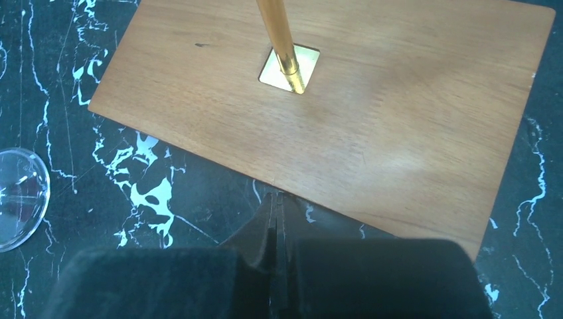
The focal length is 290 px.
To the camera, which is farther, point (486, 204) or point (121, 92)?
point (121, 92)

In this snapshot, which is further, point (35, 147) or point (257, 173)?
point (35, 147)

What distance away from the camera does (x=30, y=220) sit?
18.3cm

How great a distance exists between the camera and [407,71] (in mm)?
144

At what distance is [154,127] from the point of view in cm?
16.4

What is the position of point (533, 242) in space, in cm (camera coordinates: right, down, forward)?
(11.4, 3.6, 12.9)

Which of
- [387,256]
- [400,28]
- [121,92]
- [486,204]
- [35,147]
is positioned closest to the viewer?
[387,256]

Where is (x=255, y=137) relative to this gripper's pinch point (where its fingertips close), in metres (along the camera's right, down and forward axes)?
(-0.012, -0.032, 0.002)

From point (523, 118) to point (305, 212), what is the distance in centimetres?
11.7

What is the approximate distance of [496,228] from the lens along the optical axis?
133 millimetres

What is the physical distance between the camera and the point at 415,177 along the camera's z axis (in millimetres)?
134

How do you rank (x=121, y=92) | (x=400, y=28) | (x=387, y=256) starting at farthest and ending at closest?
1. (x=121, y=92)
2. (x=400, y=28)
3. (x=387, y=256)

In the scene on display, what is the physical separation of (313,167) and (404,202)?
0.045 metres

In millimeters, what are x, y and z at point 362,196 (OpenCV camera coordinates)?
(38, 16, 137)

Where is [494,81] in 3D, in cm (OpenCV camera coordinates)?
(10.1, -3.9, 13.6)

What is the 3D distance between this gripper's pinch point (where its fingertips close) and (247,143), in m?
0.033

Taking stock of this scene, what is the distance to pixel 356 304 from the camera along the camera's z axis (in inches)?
1.18

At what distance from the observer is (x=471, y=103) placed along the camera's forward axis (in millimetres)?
136

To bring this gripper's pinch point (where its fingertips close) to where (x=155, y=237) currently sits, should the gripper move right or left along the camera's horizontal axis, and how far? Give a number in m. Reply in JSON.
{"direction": "left", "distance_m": 0.071}

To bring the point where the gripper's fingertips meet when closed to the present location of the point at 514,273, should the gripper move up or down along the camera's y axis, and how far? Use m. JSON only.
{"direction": "down", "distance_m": 0.031}

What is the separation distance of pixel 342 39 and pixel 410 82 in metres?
0.042

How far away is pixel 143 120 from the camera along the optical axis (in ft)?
0.543

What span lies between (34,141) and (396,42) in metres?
0.240

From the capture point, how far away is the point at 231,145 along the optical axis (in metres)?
0.153

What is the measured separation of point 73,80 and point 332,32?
181 mm

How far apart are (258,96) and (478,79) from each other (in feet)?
0.357

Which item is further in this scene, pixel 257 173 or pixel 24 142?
pixel 24 142
